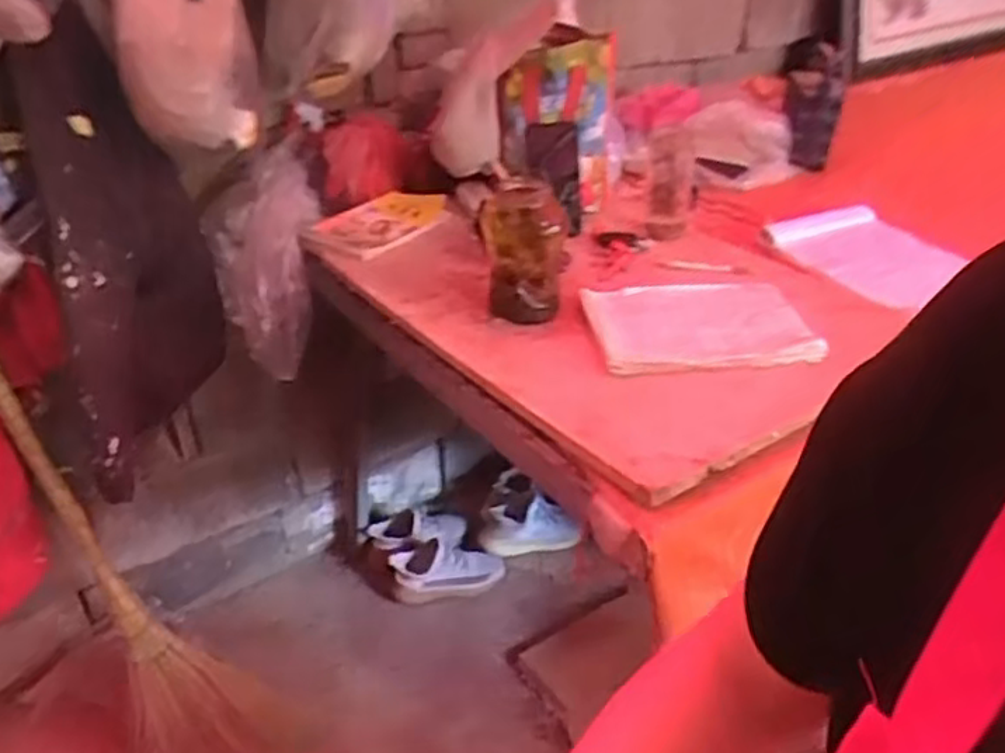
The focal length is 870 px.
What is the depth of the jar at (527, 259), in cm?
111.8
